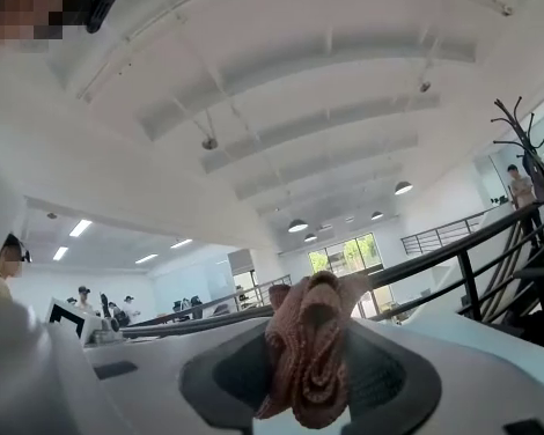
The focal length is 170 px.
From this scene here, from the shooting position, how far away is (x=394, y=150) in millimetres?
3767

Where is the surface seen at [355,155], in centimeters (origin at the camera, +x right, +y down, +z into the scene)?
(209.1, -164.5, 402.7)

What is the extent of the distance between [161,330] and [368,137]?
4.79m

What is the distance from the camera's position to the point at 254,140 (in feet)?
10.97

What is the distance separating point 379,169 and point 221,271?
5910 millimetres

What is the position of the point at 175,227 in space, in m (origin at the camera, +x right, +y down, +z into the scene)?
(-1.614, 0.143, 2.833)

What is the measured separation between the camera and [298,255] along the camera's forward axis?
274.56 inches

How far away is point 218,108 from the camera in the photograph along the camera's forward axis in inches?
96.64

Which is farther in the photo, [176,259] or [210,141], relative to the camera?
[176,259]

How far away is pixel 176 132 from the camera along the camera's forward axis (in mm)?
2619

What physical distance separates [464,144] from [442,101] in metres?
1.10

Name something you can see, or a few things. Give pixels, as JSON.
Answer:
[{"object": "cloth", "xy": [306, 349]}]

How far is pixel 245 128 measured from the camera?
3.03 metres

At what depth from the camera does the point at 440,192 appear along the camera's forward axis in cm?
331.0

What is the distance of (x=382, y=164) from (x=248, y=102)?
4034 millimetres

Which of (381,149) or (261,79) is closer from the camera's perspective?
(261,79)

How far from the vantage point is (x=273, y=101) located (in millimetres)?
2620
